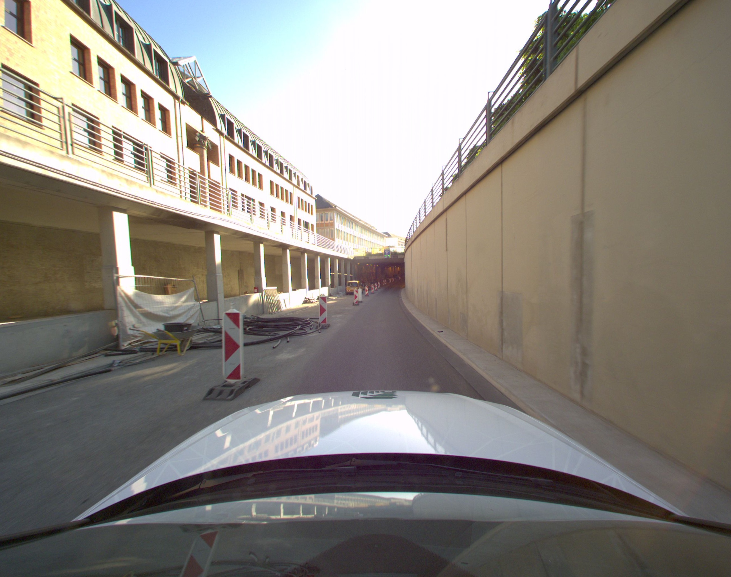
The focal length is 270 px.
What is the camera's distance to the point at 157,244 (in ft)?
46.0

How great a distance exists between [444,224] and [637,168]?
710cm

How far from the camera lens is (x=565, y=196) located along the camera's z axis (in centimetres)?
337

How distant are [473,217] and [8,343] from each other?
935cm

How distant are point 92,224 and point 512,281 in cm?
1288

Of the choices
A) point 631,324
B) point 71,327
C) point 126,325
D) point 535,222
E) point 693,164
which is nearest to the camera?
point 693,164

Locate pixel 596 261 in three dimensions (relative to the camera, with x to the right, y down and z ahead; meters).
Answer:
(2.41, -0.26, 2.91)

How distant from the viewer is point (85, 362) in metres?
5.52

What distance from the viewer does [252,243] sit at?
16991 mm

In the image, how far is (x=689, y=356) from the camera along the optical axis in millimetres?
2084

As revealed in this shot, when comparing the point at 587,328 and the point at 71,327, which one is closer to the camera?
the point at 587,328

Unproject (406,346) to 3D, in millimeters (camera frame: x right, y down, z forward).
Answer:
(926, 1526, 7079)

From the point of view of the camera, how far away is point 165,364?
5.57 meters

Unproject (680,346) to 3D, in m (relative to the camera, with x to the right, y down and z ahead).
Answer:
(2.44, 0.47, 2.16)

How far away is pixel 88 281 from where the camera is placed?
420 inches

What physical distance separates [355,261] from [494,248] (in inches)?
1666

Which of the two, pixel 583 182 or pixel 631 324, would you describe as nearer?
pixel 631 324

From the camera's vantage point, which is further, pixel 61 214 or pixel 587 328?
pixel 61 214

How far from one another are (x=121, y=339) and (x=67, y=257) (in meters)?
6.21

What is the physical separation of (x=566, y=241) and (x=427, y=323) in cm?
745

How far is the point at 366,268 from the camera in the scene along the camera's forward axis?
196 feet

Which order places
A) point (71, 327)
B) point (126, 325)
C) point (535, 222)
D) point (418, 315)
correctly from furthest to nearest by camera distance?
point (418, 315)
point (126, 325)
point (71, 327)
point (535, 222)

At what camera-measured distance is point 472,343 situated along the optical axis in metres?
6.67
